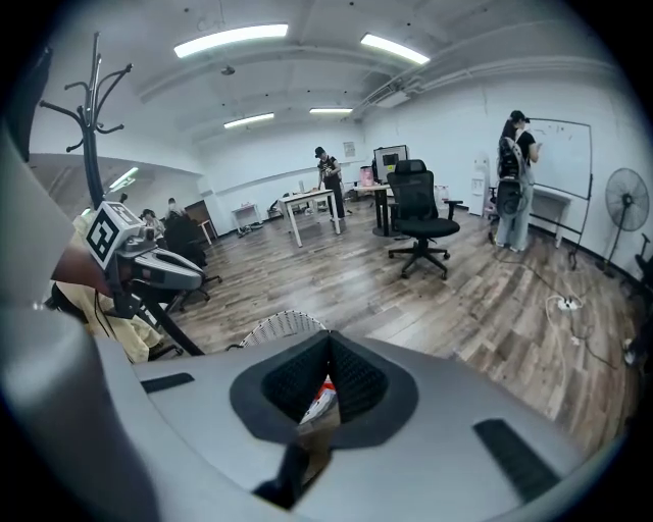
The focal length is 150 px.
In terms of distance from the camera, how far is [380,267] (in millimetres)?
1524

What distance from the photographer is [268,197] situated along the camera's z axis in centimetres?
479.1

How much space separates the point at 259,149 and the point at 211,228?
3054 millimetres

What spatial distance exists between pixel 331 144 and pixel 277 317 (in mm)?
5865

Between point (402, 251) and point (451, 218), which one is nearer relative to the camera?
point (451, 218)

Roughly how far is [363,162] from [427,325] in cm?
612.0

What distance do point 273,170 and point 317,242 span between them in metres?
3.667

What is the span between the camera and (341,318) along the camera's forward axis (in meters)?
1.062

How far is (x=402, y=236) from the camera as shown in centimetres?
210.6

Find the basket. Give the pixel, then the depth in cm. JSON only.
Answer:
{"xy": [278, 329], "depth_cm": 65.8}

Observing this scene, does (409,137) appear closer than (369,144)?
Yes

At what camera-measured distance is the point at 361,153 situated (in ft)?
16.755

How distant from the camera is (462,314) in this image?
82.2 centimetres

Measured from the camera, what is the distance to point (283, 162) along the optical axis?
4453 millimetres

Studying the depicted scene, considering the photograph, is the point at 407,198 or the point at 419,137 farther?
the point at 419,137

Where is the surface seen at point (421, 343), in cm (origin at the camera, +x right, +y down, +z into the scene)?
(54.5, 49.3, 75.6)

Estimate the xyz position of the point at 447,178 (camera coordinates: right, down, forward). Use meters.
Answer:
(2.685, -1.815, 2.748)

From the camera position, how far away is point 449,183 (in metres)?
2.738
